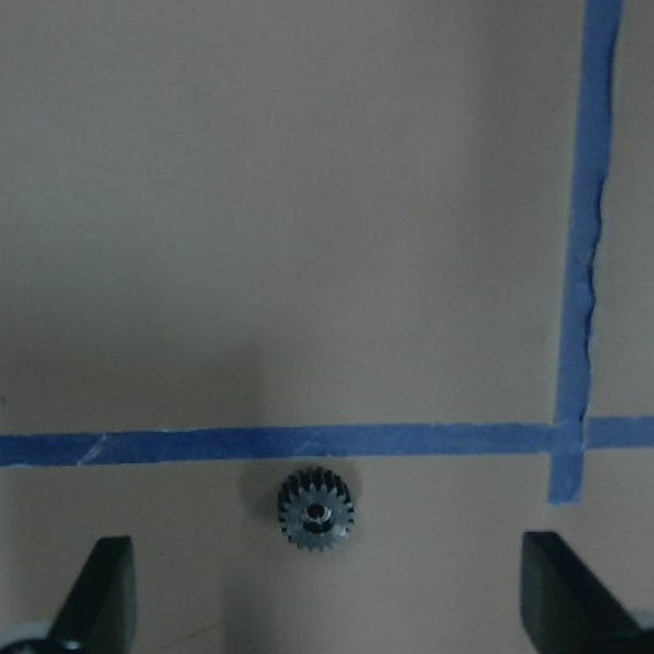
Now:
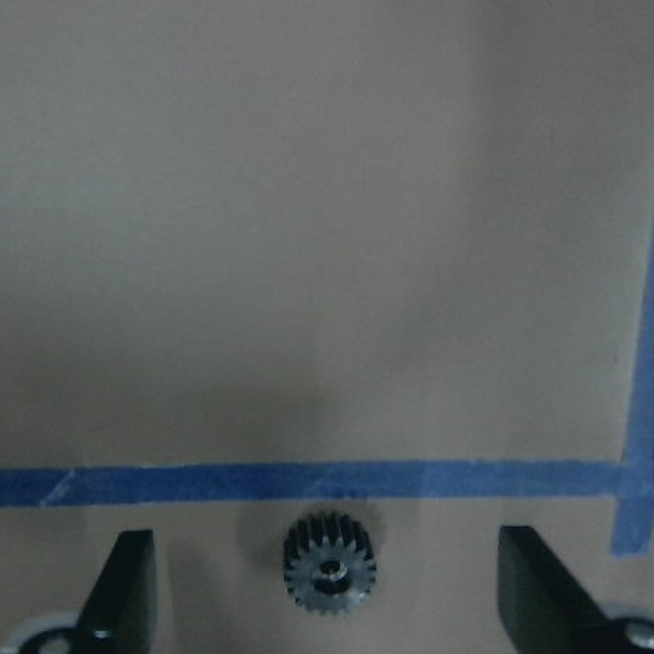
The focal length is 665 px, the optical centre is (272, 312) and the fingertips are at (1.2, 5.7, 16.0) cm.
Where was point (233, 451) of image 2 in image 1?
[235, 417]
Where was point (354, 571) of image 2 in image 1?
[336, 513]
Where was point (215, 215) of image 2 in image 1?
[219, 225]
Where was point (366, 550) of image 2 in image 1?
[345, 495]
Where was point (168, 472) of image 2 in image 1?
[183, 435]
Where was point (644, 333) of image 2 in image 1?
[566, 318]
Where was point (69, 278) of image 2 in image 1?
[103, 277]
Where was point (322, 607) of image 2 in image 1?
[310, 544]
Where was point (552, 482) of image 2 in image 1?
[498, 442]
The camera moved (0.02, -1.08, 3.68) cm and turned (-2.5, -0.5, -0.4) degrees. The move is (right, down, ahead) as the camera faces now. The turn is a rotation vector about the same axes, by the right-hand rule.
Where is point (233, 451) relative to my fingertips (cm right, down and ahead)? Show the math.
Match in image 1: (235, 417)
Lens distortion: small
With the camera's turn undone = (235, 417) rotated by (2.5, 0.5, 0.4) degrees = (240, 387)
Parallax in y = 387 - 451 = -64 px
Pixels from centre = 387 - 312 = 75 px
Depth = (focal length * move down - pixels from centre * move ahead) / parallax = (665 * (-1.08) - 75 * 3.68) / (-64) = (-718.2 - 276) / (-64) = -994.2 / (-64) = 15.5 cm
Right of the camera = (x - centre x) * depth / focal length = (233 - 272) * 15.5 / 665 = -0.9 cm
Down from the camera = (y - centre y) * depth / focal length = (451 - 312) * 15.5 / 665 = 3.2 cm
Offset = (right, down, depth) - fingertips = (-0.9, 3.2, 15.5) - (1.2, 5.7, 16.0) = (-2.1, -2.5, -0.5) cm
Would the fingertips close on that exact spot? no
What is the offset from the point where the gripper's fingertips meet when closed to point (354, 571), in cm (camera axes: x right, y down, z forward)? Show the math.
Match in image 1: (336, 513)
Lens distortion: small
With the camera's turn undone = (336, 513) rotated by (2.5, 0.5, 0.4) degrees = (340, 482)
Parallax in y = 482 - 571 = -89 px
Pixels from centre = 482 - 312 = 170 px
Depth = (focal length * move down - pixels from centre * move ahead) / parallax = (665 * (-1.08) - 170 * 3.68) / (-89) = (-718.2 - 625.6) / (-89) = -1343.8 / (-89) = 15.1 cm
Right of the camera = (x - centre x) * depth / focal length = (354 - 272) * 15.1 / 665 = 1.9 cm
Down from the camera = (y - centre y) * depth / focal length = (571 - 312) * 15.1 / 665 = 5.9 cm
Offset = (right, down, depth) - fingertips = (1.9, 5.9, 15.1) - (1.2, 5.7, 16.0) = (0.7, 0.2, -0.9) cm
Would the fingertips close on that exact spot? yes
